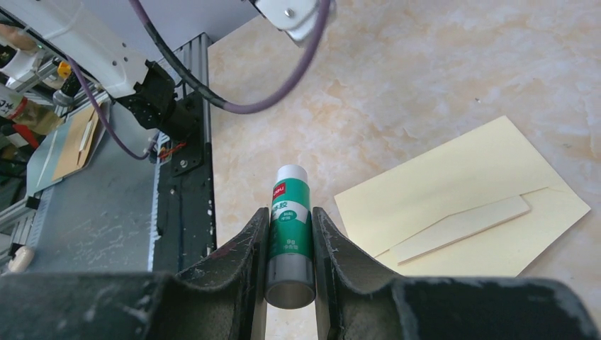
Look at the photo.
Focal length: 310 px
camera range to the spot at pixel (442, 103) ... 15 inches
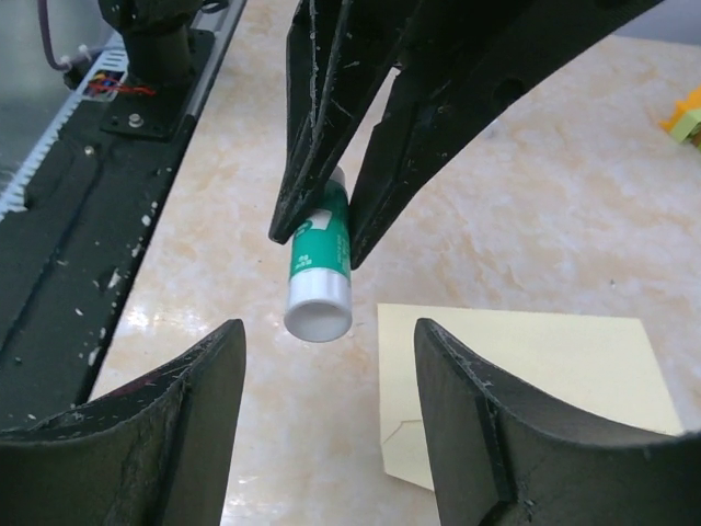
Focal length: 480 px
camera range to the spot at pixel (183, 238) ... 16 inches
